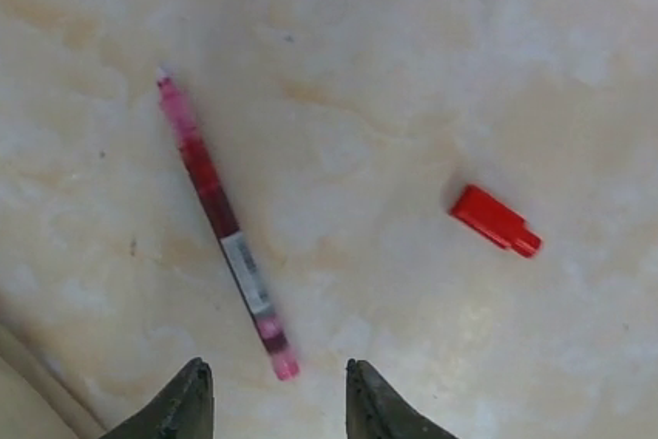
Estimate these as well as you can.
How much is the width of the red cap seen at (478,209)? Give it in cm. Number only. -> 1.3
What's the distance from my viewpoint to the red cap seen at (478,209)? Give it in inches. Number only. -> 8.3
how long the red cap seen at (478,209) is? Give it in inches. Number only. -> 1.3
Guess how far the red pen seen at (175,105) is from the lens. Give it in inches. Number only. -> 8.1
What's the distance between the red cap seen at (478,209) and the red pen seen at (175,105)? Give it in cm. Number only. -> 11.1
